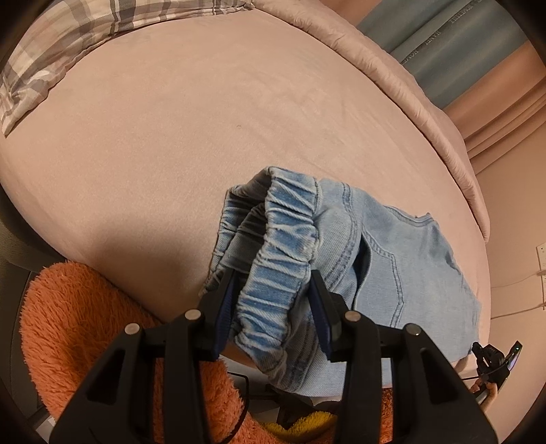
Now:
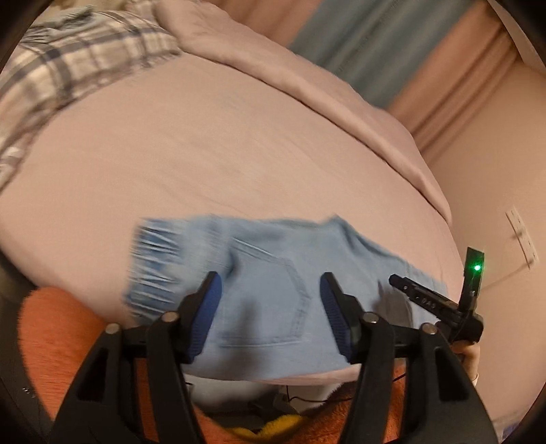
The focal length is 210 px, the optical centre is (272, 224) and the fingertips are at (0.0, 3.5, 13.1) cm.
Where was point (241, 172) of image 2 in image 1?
[344, 143]
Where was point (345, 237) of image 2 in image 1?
[432, 240]
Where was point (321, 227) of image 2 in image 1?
[418, 225]
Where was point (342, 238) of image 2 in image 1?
[430, 240]
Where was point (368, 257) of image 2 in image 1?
[441, 263]
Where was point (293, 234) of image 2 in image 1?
[398, 226]
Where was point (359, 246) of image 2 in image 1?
[440, 251]
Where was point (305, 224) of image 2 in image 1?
[408, 217]
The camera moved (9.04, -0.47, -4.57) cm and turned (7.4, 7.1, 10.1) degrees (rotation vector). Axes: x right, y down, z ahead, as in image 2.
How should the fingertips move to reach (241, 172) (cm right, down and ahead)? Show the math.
Same point in image 1: (344, 143)
Lens distortion: too large to triangulate
Estimated depth ≈ 31.0 cm
Right of the camera ≈ -4.8 cm
Down from the camera ≈ -7.8 cm
From the fingertips = (right, down, depth) − fingertips = (-4.8, -7.8, 31.0) − (0.0, 3.5, 13.1) = (-4.8, -11.3, 17.9) cm
Between the fingers? no
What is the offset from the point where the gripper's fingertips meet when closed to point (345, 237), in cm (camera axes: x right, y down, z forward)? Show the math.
Same point in image 1: (432, 240)
Lens distortion: too large to triangulate
Estimated depth ≈ 30.3 cm
Right of the camera ≈ 11.0 cm
Down from the camera ≈ 2.1 cm
From the fingertips = (right, down, depth) − fingertips = (11.0, 2.1, 30.3) − (0.0, 3.5, 13.1) = (11.0, -1.4, 17.2) cm
Between the fingers? no
